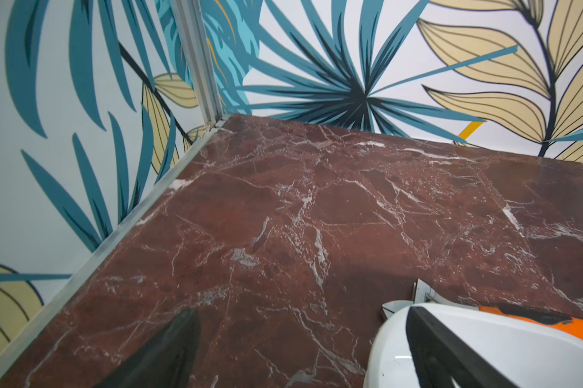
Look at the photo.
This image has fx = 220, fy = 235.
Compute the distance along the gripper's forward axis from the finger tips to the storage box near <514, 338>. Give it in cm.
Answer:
Around 2.2 cm forward.
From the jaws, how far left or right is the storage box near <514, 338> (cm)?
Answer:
Approximately 13.6 cm right.
